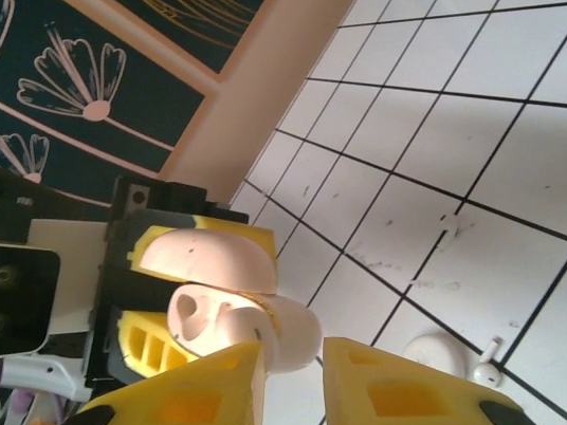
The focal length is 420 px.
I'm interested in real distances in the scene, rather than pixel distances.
Kindly provide the distance between the point at (180, 127) and the point at (471, 162). Answer in a sentence. My estimate is 49.6 cm.
Checking: how far is the point at (180, 127) from my camera right now? Tell me briefly. About 71.5 cm from the camera.
Nearer to camera: the point at (56, 65), or the point at (166, 199)? Tell me briefly. The point at (166, 199), it seems.
For this image, is the point at (462, 170) less than 84 cm away from the camera? yes
Tell me if the point at (272, 153) is farther away than the point at (471, 162). yes
